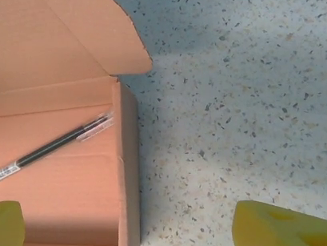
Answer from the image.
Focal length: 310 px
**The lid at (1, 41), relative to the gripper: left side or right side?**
Left, as far as I can tell.

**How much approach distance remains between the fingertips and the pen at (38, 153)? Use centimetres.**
The pen at (38, 153): 13.1 cm.

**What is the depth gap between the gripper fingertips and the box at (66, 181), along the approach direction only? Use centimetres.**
11.3 cm along the approach axis.

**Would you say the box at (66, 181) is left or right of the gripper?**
My answer: left.

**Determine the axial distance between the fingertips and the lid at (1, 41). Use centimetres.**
8.7 cm or so.

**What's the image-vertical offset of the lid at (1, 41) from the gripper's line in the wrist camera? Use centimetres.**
Approximately 2.9 cm up.

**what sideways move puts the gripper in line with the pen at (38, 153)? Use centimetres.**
6.8 cm to the left.

